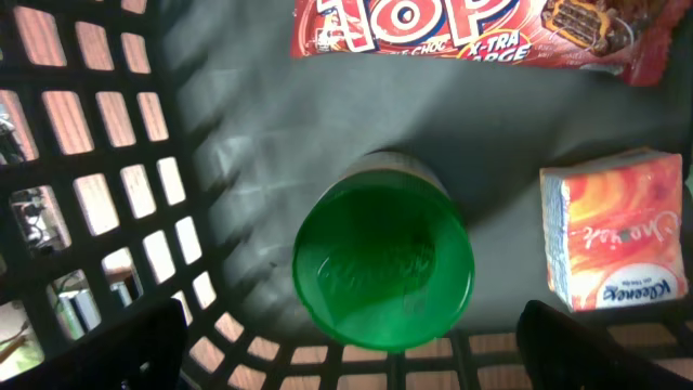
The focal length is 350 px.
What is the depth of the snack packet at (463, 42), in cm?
16.4
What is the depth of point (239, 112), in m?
0.203
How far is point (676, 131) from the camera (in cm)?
17.4
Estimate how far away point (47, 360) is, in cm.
12.6
